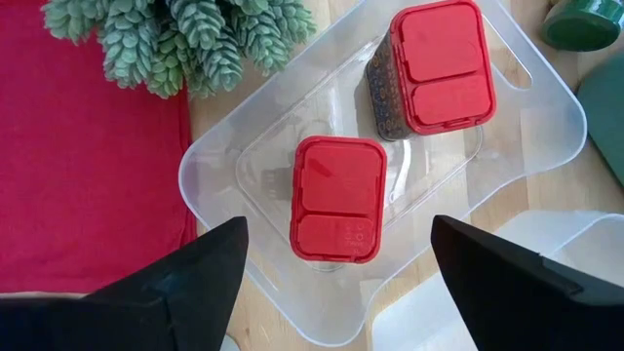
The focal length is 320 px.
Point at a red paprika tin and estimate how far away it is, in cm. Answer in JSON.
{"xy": [338, 176], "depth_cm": 16.5}
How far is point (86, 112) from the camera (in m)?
0.238
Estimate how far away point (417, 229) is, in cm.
25.8
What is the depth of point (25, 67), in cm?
23.4
